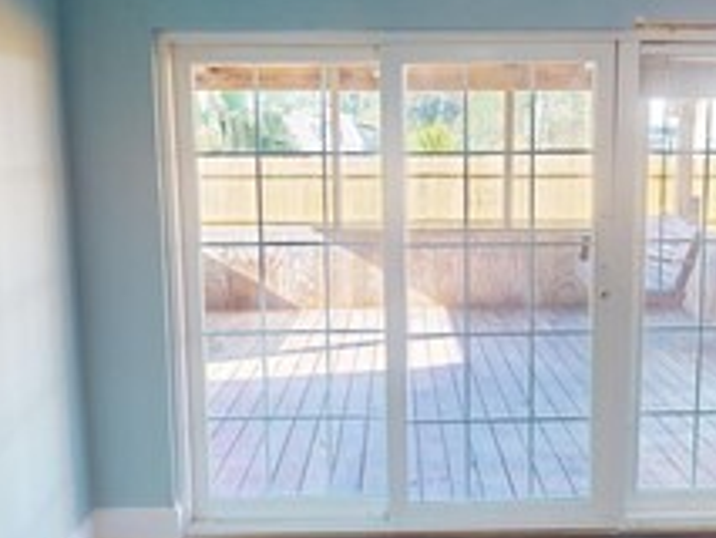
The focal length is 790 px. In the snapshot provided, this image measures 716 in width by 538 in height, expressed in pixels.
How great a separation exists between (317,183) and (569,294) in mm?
1089

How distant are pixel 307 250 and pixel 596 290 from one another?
3.78 ft

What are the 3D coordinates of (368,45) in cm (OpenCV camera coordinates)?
(5, -84, 296)

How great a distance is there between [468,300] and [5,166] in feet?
5.63

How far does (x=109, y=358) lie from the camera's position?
316 centimetres

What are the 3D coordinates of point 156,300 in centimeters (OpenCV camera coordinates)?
(-76, 12, 313)

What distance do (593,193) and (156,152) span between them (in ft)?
5.47

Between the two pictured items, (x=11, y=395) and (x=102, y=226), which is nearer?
(x=11, y=395)

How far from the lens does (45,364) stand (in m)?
2.84

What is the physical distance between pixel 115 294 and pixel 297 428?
0.94 meters

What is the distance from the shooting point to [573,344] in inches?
123

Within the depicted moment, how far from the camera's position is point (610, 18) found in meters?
2.87

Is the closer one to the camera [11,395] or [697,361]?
[11,395]

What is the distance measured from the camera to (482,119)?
3.01m

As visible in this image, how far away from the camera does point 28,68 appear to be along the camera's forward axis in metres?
2.72

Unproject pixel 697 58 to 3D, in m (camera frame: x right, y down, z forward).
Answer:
(1.31, -0.80, 2.91)

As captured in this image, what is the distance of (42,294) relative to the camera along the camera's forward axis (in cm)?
283

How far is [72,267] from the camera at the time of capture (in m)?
3.07

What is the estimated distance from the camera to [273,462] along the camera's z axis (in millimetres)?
3418

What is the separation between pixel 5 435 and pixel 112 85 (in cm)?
129
